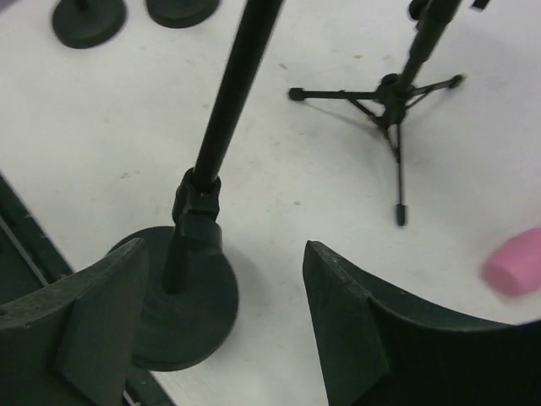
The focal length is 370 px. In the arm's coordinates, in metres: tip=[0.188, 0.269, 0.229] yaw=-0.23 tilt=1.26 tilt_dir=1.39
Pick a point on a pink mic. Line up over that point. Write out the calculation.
Pink mic: pixel (535, 255)
Going straight down, the gripper lands at: (260, 308)
Error right in the image ≈ 0.244 m
Error up in the image ≈ 0.038 m
Image right, in the arm's axes = (cos(yaw), sin(yaw)) = (cos(-0.23), sin(-0.23)) = (0.974, -0.228)
Image up, in the arm's axes = (-sin(yaw), cos(yaw)) = (0.228, 0.974)
Move = error right × image right + error up × image up = 0.244 × (0.974, -0.228) + 0.038 × (0.228, 0.974) = (0.246, -0.019) m
Goal = tip + move = (0.188, 0.269) + (0.246, -0.019) = (0.434, 0.250) m
Length of the move = √(0.246² + (-0.019)²) = 0.247 m
Lined up before the move (within 0.02 m)? 0.247 ≥ 0.02, so no
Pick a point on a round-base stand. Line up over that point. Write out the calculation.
Round-base stand: pixel (187, 317)
Going straight down, the gripper lands at: (260, 308)
Error right in the image ≈ -0.049 m
Error up in the image ≈ -0.016 m
Image right, in the arm's axes = (cos(yaw), sin(yaw)) = (cos(-0.23), sin(-0.23)) = (0.974, -0.228)
Image up, in the arm's axes = (-sin(yaw), cos(yaw)) = (0.228, 0.974)
Move = error right × image right + error up × image up = -0.049 × (0.974, -0.228) + (-0.016) × (0.228, 0.974) = (-0.051, -0.004) m
Goal = tip + move = (0.188, 0.269) + (-0.051, -0.004) = (0.137, 0.265) m
Length of the move = √((-0.051)² + (-0.004)²) = 0.051 m
Lined up before the move (within 0.02 m)? 0.051 ≥ 0.02, so no
